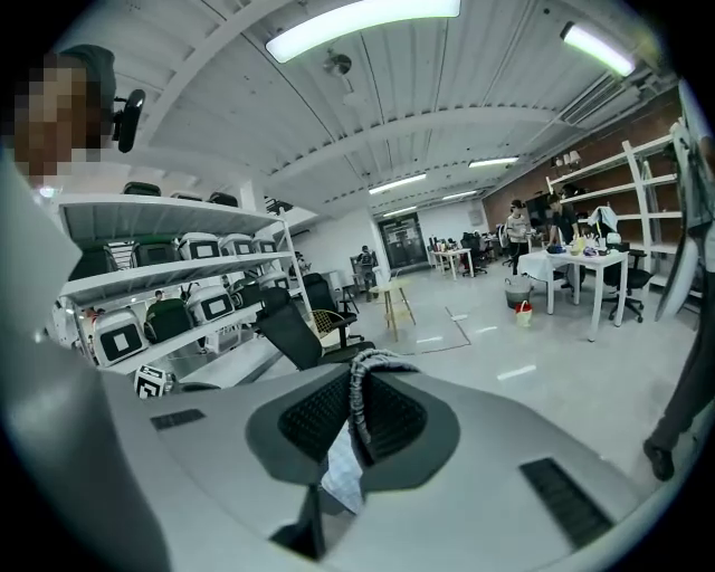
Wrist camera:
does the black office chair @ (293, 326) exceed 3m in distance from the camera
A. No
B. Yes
A
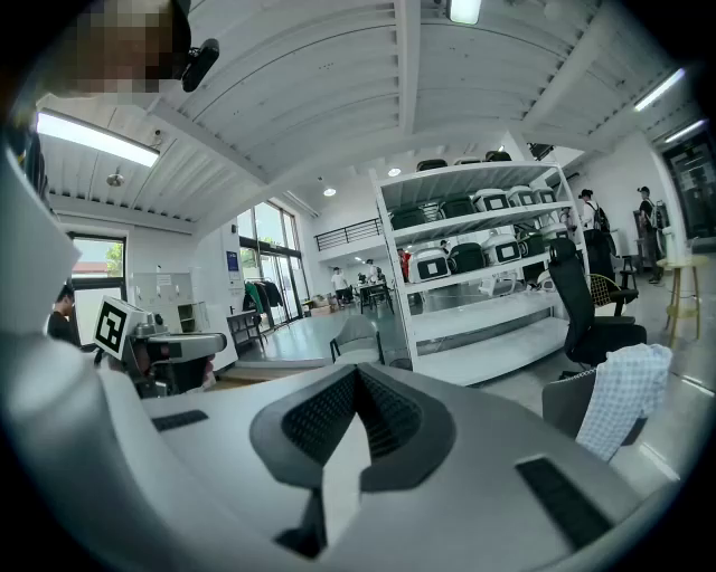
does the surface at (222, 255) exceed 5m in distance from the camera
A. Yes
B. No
B
